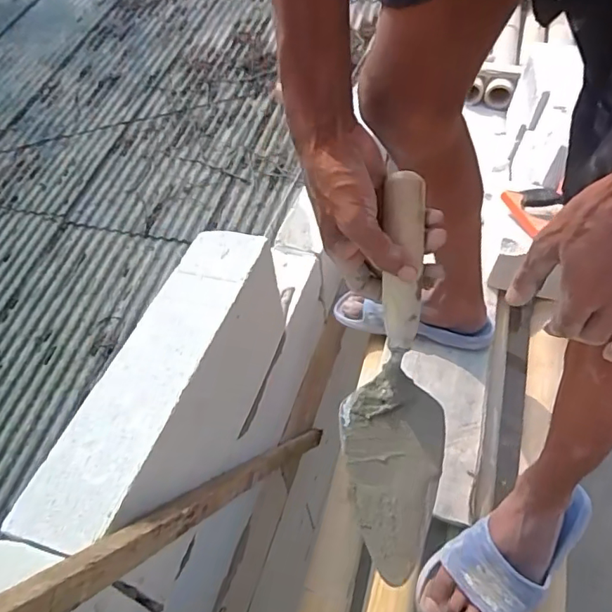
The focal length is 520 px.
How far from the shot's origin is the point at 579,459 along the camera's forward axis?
1.808 feet

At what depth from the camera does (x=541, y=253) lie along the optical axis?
0.374 metres

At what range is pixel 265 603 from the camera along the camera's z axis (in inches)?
42.76

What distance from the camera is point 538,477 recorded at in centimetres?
59.6

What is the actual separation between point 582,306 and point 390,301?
0.137 m

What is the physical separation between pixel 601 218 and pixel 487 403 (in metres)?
0.512

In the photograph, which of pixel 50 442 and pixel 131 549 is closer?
pixel 131 549

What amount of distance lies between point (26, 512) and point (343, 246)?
368 mm

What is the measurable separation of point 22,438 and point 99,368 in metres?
0.421

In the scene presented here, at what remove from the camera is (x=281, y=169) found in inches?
111.20

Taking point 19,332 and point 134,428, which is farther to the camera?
point 19,332

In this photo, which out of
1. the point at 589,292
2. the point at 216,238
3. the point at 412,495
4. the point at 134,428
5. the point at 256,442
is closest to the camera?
the point at 589,292

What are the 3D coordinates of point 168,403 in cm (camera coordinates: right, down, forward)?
(-13.7, 9.8, 52.5)

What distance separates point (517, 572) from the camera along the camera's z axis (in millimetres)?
598

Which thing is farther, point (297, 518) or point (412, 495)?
point (297, 518)

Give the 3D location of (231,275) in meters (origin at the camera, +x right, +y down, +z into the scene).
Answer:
(-0.092, -0.038, 0.643)

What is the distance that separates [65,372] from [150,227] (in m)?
0.845

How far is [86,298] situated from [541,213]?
2.268 m

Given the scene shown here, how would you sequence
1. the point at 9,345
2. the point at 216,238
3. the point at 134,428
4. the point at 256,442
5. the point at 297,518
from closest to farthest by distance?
the point at 134,428 < the point at 216,238 < the point at 256,442 < the point at 297,518 < the point at 9,345

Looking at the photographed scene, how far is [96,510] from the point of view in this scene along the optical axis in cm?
46.2

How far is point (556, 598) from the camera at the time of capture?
63.0 centimetres

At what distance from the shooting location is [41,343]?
8.290 feet

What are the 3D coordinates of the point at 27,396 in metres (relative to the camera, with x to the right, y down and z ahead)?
(-1.262, 0.411, 2.395)
